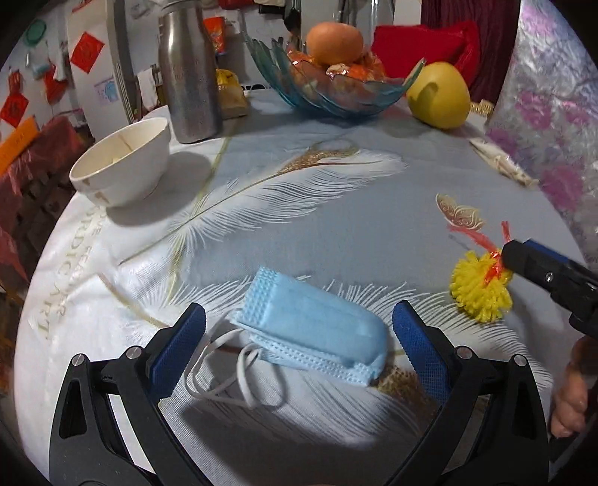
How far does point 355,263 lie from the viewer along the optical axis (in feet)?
0.472

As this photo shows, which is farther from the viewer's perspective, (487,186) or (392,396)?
(487,186)

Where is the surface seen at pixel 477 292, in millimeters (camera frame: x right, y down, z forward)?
(105, 31, 104)

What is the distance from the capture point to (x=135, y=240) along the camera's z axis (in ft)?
0.474

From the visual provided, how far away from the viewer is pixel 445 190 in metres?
0.204

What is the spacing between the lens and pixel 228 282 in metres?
0.127

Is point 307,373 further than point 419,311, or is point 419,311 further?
point 419,311

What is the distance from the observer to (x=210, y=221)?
155 millimetres

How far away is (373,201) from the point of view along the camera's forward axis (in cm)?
18.4

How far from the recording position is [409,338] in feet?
0.281

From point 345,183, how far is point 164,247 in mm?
156

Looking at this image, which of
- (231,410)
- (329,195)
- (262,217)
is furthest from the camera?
(329,195)

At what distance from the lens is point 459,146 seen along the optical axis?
28.4 cm

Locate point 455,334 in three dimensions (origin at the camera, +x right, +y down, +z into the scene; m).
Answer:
(0.097, 0.059, 0.111)

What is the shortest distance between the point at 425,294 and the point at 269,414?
116 mm

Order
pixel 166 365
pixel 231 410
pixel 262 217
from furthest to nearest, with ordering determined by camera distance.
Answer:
pixel 262 217
pixel 231 410
pixel 166 365

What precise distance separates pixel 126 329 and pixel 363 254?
0.527 ft

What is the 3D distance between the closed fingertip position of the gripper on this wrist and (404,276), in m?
0.070

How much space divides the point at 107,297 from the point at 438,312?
0.723ft

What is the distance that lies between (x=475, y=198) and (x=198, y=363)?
0.290 metres

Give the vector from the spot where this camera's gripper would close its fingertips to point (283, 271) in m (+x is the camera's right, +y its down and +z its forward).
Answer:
(-0.010, -0.016, 0.005)

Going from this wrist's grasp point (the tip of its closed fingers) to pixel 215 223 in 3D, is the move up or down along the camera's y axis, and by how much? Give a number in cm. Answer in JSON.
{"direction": "up", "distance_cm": 4.6}

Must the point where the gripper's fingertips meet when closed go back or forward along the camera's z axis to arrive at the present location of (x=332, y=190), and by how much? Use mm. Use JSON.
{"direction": "forward", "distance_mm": 59}

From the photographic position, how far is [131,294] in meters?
0.117

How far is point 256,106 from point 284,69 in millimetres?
105

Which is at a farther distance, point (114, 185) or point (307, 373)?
point (114, 185)

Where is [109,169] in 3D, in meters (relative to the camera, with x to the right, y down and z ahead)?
(-0.143, -0.053, 0.123)
